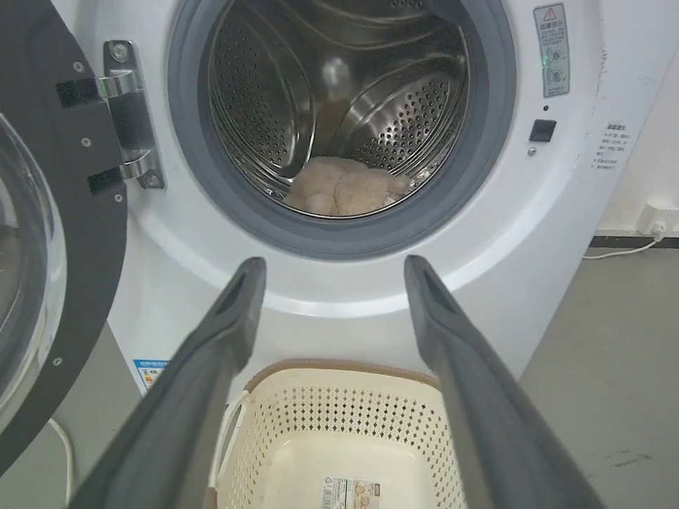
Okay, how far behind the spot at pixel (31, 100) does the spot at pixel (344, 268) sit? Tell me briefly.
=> 20.8 cm, approximately.
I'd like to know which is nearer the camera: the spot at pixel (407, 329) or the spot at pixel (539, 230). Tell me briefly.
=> the spot at pixel (539, 230)
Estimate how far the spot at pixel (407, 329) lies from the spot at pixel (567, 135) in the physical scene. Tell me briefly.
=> approx 29.9 cm
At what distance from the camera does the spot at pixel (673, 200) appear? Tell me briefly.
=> Around 97.4 cm.
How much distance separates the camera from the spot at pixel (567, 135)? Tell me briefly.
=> Its depth is about 34.5 cm.
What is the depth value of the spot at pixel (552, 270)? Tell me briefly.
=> Around 42.1 cm.
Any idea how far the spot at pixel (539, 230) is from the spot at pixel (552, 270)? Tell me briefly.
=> 6.8 cm
